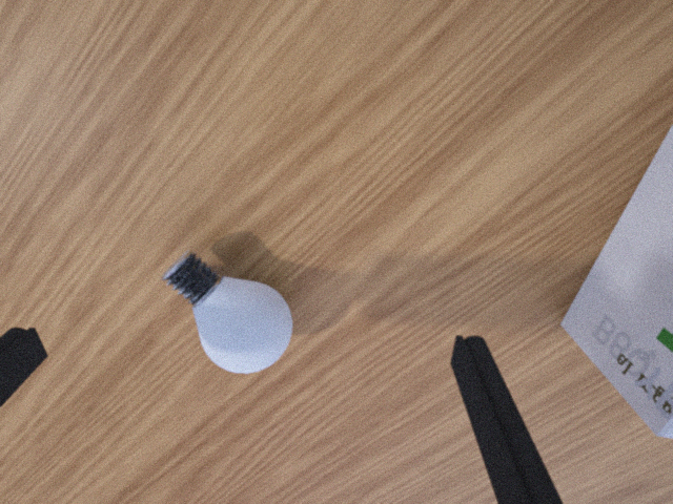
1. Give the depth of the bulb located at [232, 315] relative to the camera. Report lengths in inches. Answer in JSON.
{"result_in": 4.1}
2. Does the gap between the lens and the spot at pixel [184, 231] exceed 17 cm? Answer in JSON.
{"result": false}
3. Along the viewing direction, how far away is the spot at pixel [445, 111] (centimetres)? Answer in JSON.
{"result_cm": 10.2}
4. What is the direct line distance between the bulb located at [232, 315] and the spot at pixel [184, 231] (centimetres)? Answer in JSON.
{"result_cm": 3.3}
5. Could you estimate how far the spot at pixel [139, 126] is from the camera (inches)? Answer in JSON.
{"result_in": 4.1}
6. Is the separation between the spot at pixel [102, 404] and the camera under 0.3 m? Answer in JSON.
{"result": true}
